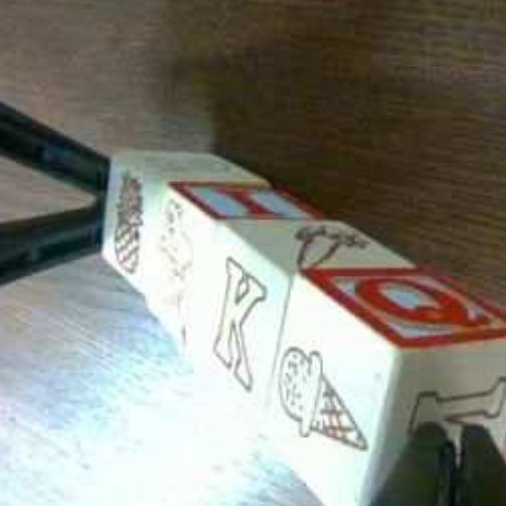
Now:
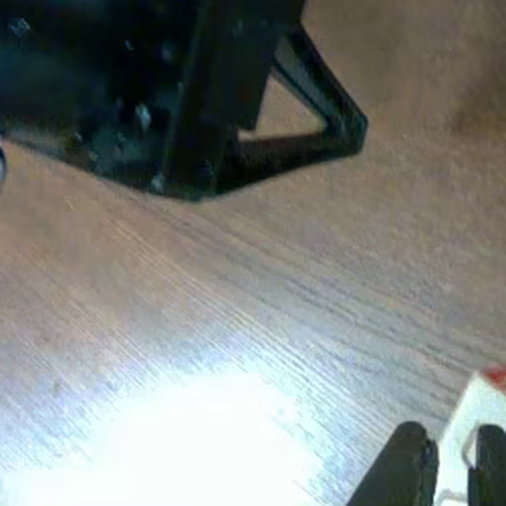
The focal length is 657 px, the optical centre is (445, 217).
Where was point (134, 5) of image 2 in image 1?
out of view
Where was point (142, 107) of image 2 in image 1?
moved
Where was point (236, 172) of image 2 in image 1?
moved
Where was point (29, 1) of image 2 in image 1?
moved
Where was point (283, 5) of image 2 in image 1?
moved
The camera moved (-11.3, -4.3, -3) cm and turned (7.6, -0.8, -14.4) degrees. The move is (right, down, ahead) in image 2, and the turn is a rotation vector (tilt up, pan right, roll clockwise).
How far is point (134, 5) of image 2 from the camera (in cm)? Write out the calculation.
Match in image 1: out of view, so can't triangulate
Depth ≈ 15.4 cm
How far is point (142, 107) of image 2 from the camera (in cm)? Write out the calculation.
Match in image 1: it moved, so can't triangulate
Depth ≈ 15.1 cm
